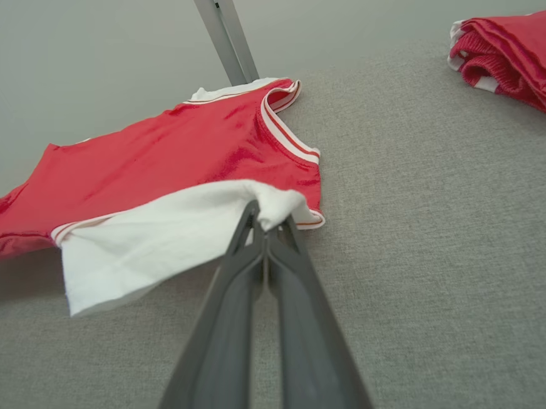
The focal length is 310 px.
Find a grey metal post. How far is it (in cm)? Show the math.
Position in the image: (217, 17)
Endpoints: (204, 24), (235, 11)
Span in pixels = √((235 - 204)² + (24 - 11)²) = 34 px
Actual span ≈ 7.6 cm
Distance = focal length × actual span / span in pixels = 310 × 7.6 / 34 = 69.3 cm
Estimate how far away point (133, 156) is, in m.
0.387
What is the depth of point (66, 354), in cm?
23.1
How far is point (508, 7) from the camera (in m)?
0.589
